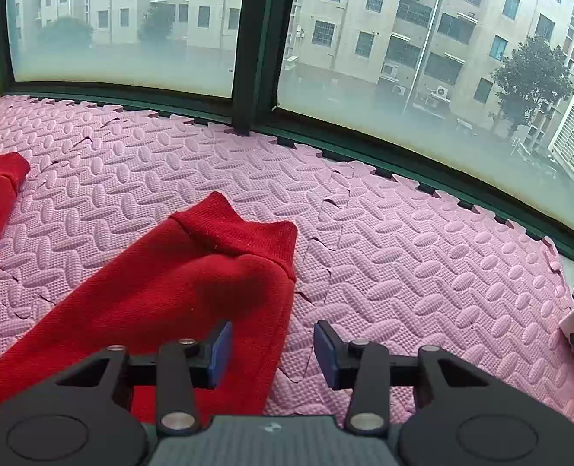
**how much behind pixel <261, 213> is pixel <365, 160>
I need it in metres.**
0.105

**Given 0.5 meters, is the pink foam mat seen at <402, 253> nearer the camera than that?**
yes

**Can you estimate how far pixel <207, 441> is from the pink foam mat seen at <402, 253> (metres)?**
0.244

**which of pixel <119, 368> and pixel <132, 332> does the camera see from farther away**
pixel <132, 332>

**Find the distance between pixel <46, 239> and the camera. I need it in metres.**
0.207

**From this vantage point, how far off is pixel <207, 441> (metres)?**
0.048

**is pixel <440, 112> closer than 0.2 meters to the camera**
no

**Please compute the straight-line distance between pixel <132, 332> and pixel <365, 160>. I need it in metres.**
0.314

